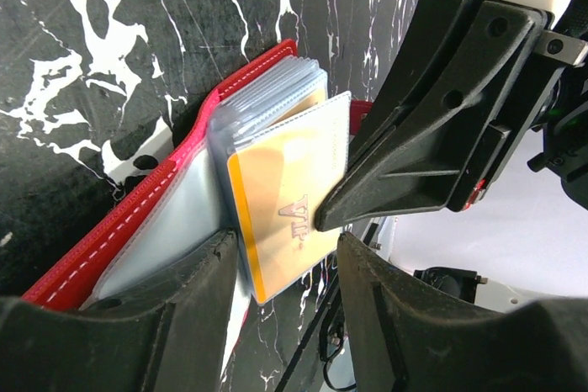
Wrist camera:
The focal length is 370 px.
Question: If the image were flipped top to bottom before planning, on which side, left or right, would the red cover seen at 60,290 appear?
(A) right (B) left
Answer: (B) left

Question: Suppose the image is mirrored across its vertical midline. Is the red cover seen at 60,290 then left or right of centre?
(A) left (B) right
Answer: (B) right

